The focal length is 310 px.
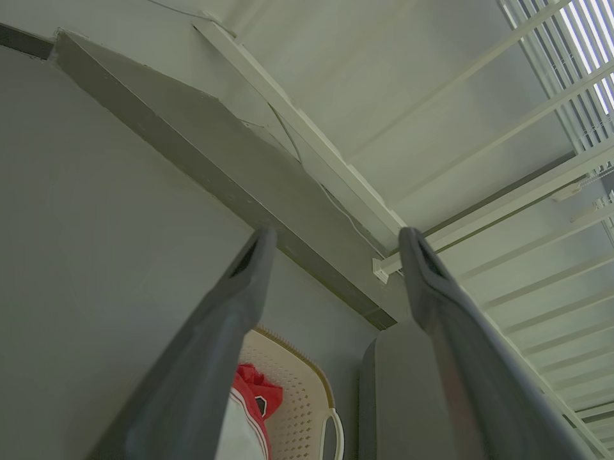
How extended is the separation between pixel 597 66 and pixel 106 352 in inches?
43.47

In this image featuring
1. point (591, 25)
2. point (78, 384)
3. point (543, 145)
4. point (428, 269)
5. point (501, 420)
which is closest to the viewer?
point (501, 420)

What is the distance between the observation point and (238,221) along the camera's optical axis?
78.7cm

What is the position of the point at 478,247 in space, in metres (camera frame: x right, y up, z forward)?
(0.644, -0.065, 1.135)

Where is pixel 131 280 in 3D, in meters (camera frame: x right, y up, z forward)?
(-0.289, -0.082, 0.528)

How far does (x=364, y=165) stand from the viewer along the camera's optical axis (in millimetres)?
1057

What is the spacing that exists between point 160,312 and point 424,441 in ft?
1.665

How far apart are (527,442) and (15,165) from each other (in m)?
0.660

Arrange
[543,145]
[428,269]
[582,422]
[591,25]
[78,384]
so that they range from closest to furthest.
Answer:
1. [428,269]
2. [78,384]
3. [591,25]
4. [543,145]
5. [582,422]

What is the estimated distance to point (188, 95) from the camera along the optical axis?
0.774m

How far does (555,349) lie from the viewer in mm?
1145

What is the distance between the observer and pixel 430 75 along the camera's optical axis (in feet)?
2.816

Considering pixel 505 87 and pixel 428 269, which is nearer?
pixel 428 269

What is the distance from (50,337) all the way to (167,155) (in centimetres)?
42.8

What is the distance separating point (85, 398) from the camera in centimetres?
41.1

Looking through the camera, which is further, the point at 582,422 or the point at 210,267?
the point at 582,422

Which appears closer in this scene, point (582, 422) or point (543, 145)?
point (543, 145)

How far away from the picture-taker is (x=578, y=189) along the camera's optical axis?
0.810 meters

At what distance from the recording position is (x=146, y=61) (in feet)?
2.276

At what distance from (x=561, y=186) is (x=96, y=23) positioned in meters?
1.138

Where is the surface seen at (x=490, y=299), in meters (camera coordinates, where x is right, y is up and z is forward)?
(0.669, -0.254, 1.105)

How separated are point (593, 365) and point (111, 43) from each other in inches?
73.79

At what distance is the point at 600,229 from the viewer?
87.4cm
